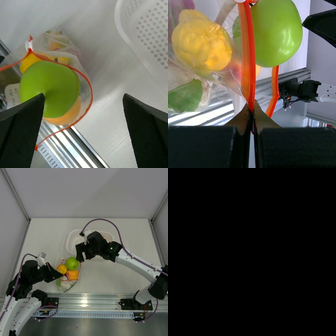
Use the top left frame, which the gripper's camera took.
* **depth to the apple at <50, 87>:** 0.172 m
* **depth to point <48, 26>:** 0.407 m
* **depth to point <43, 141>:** 0.444 m
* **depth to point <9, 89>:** 0.217 m
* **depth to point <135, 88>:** 0.342 m
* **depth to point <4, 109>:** 0.217 m
